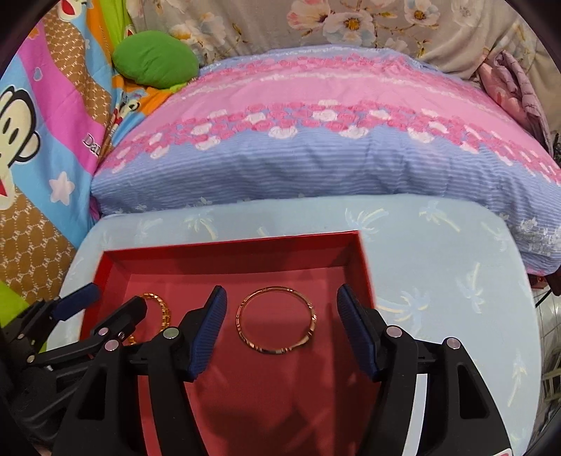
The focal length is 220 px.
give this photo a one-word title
bangles

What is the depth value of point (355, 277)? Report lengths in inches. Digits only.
5.9

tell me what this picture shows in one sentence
a black two-fingered gripper reaches over a red open box with gold ring-shaped pieces inside, with colorful patterned fabrics behind it.

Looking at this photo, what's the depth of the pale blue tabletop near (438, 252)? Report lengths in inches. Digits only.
6.7

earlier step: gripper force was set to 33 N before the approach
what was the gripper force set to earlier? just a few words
33 N

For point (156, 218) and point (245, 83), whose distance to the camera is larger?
point (245, 83)

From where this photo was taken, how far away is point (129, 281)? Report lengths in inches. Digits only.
7.9

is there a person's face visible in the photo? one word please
no

